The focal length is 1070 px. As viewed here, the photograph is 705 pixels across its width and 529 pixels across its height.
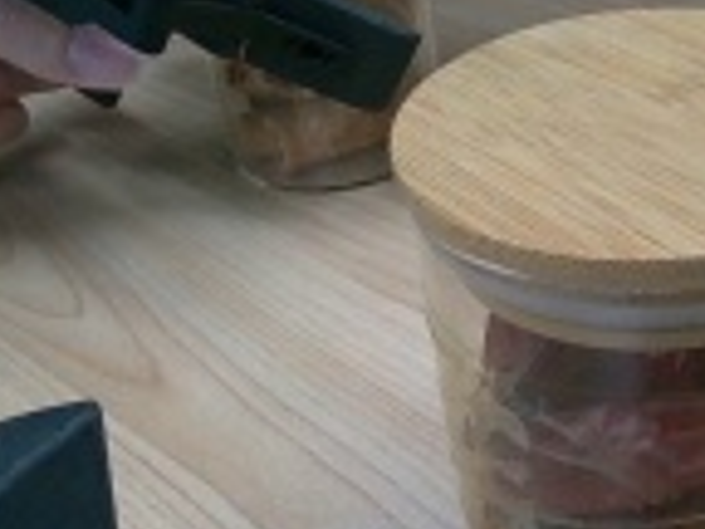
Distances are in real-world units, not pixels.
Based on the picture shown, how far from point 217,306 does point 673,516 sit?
152mm

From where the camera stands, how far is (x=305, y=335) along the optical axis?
0.247 meters

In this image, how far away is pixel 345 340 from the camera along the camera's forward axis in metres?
0.242

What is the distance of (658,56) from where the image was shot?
0.148 meters

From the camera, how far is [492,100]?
14.5 centimetres

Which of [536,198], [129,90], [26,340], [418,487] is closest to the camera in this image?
[536,198]

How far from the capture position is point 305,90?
0.936 ft

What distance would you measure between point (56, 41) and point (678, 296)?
0.214 meters

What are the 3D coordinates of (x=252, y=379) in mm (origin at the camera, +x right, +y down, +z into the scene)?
(-21, 25, 237)

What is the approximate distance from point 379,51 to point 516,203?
0.522 ft

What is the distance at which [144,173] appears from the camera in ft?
1.073

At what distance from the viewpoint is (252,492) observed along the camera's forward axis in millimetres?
208

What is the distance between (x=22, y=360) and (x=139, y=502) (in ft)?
0.208

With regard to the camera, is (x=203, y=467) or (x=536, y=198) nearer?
(x=536, y=198)

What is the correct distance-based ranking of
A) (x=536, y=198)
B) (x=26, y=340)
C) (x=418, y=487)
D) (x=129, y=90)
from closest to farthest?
(x=536, y=198), (x=418, y=487), (x=26, y=340), (x=129, y=90)

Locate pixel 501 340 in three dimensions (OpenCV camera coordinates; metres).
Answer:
(0.018, 0.009, 0.129)

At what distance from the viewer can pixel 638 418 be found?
0.409ft

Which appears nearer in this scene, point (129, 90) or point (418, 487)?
point (418, 487)

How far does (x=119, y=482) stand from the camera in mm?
218

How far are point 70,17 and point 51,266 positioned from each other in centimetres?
6.5

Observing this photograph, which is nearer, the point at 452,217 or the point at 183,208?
the point at 452,217

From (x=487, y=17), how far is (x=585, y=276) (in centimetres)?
26.2

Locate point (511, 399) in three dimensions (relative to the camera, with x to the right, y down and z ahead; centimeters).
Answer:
(2.0, 1.7, 13.3)
